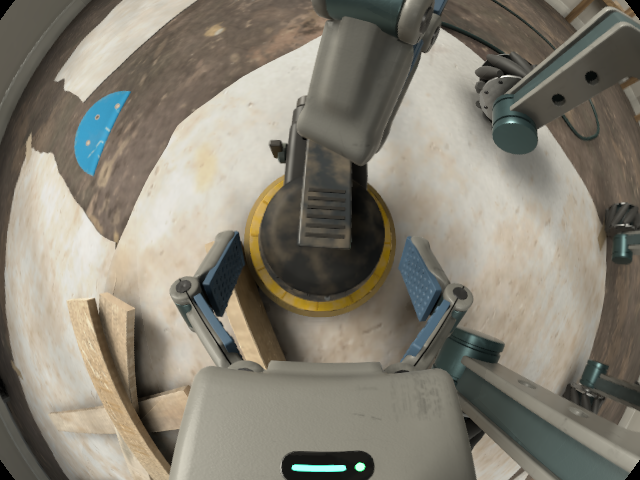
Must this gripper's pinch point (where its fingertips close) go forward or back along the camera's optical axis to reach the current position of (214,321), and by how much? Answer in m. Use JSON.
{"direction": "back", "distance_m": 0.059}

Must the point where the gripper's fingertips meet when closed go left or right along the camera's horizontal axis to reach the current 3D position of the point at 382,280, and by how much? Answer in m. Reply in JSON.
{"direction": "right", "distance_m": 0.057}

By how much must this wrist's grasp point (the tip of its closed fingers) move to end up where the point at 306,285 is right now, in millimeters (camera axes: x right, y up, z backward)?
(-10, -22, -2)

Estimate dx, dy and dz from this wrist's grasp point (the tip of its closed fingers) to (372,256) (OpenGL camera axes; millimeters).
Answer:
(30, -4, -3)

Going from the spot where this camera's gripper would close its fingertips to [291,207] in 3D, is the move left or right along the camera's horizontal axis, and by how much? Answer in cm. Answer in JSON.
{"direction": "left", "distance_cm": 1.9}

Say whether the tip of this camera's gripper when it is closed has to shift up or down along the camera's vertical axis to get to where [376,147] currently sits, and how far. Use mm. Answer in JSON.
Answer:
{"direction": "up", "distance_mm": 34}

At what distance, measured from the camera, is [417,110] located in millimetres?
240

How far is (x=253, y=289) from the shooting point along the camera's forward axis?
0.209 metres

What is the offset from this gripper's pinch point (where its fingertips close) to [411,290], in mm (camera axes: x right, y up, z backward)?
(49, -22, 16)

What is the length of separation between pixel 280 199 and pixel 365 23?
0.369 feet

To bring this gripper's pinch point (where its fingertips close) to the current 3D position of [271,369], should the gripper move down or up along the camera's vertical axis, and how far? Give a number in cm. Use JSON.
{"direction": "down", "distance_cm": 2.9}

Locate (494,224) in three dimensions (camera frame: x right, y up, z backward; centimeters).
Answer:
(21.5, 1.9, -23.3)

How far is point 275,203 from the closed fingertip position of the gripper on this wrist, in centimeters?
4.1

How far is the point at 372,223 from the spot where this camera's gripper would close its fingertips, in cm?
3.4

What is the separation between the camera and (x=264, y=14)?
252 mm

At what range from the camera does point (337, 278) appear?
0.136 metres

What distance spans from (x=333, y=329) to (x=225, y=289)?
14.3 cm

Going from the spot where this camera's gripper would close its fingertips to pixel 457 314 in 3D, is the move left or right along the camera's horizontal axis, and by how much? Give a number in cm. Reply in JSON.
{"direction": "right", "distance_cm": 5.9}

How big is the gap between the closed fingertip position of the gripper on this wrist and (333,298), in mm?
72

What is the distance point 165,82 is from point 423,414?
0.427 meters
